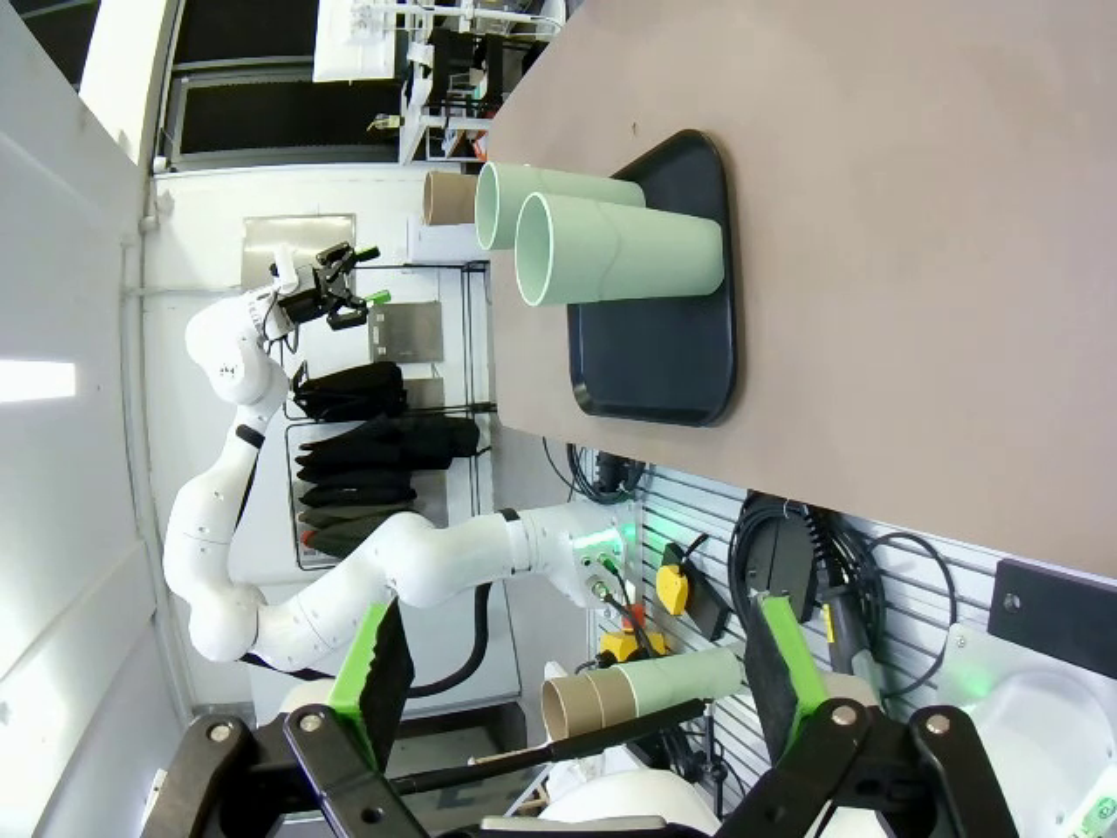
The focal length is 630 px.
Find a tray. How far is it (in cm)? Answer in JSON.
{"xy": [650, 358], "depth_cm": 63.4}
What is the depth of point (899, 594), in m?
0.513
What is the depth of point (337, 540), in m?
3.736
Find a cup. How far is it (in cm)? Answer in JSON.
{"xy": [583, 252], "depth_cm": 43.9}
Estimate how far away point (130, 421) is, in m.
3.305
